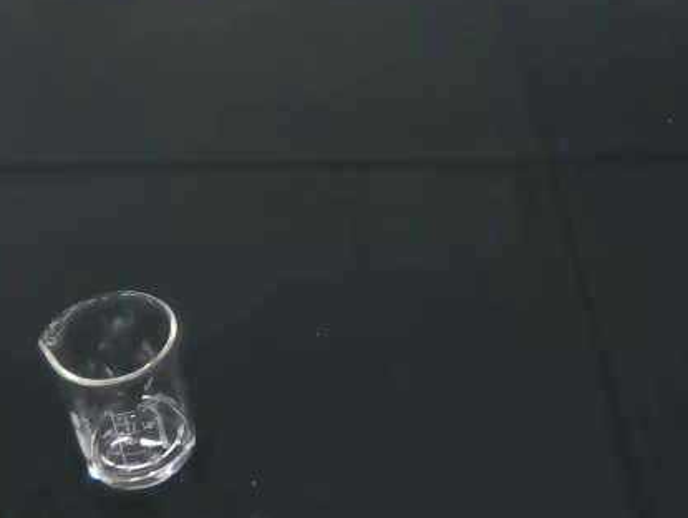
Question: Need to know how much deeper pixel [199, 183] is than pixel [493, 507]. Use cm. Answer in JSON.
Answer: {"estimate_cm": 21.4}

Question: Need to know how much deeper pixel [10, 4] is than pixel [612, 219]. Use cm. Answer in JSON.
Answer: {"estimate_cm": 24.3}

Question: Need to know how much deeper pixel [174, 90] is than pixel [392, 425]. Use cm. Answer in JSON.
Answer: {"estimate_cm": 26.4}

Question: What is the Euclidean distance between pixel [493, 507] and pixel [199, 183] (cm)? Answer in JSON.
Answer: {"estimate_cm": 35.1}

